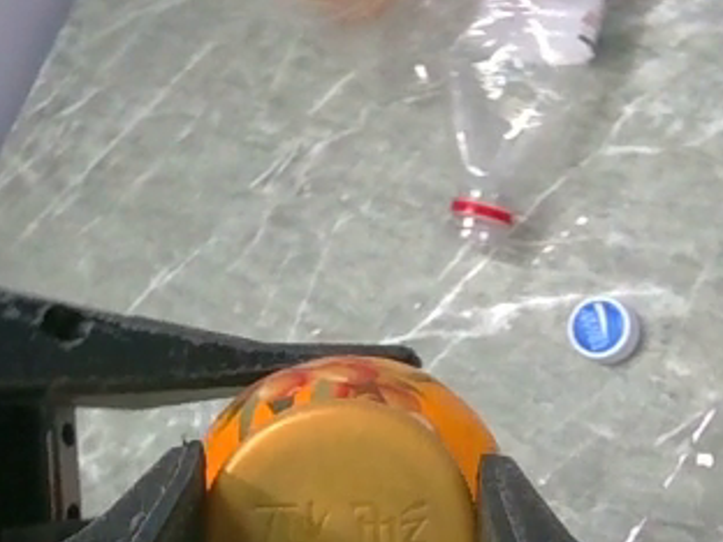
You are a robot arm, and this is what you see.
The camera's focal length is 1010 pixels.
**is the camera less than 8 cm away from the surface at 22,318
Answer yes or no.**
no

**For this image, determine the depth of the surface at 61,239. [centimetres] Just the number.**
66.7

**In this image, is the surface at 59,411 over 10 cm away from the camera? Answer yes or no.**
yes

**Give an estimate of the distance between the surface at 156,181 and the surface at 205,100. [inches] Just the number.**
2.3

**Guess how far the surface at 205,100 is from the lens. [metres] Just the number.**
0.628

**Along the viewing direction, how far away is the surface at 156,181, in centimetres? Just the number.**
63.5

